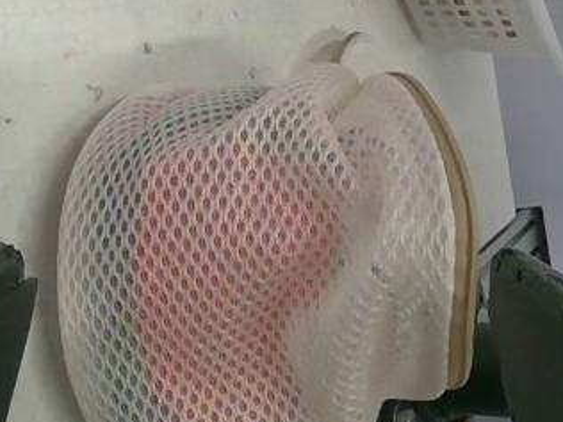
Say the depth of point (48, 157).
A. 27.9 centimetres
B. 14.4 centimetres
A.
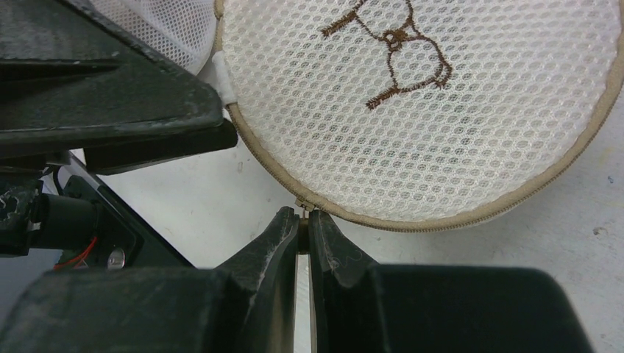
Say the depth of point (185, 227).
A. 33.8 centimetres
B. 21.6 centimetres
A.
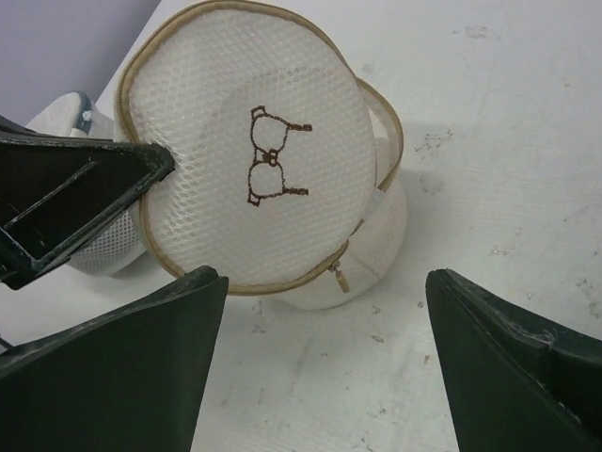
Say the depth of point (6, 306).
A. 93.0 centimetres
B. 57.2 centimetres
B.
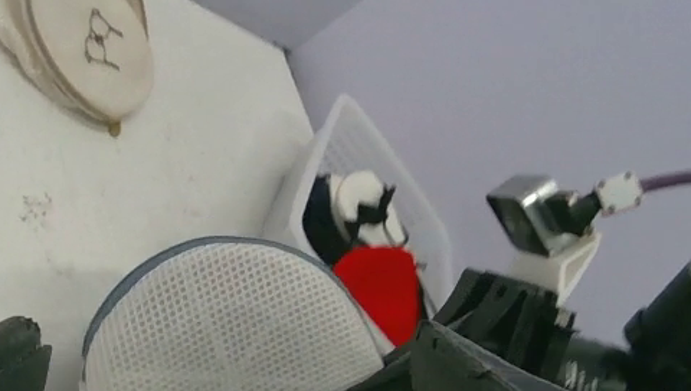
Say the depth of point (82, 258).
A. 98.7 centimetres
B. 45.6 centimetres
B.
